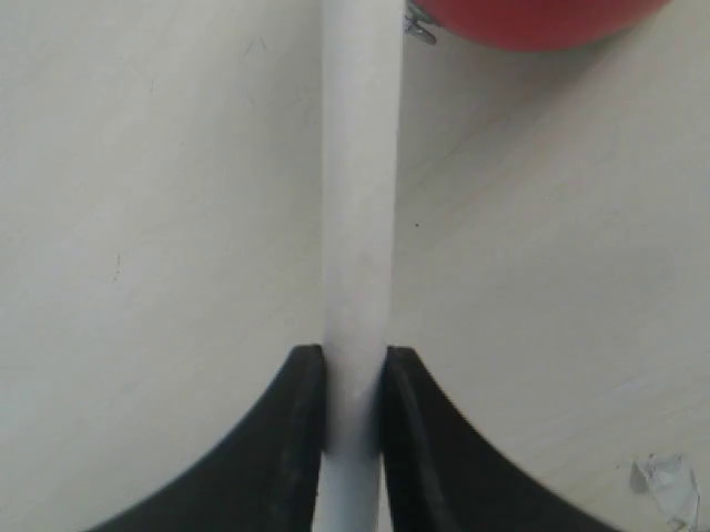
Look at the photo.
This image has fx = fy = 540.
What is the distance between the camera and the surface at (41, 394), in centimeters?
I'd estimate 39.5 cm.

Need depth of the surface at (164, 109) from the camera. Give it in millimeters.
About 333 mm.

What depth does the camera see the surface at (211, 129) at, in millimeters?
320 mm from the camera.

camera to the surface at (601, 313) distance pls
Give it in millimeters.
It's 239 mm away.

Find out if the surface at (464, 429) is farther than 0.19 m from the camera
No.

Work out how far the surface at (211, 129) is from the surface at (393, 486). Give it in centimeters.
It comes to 26.3 cm.

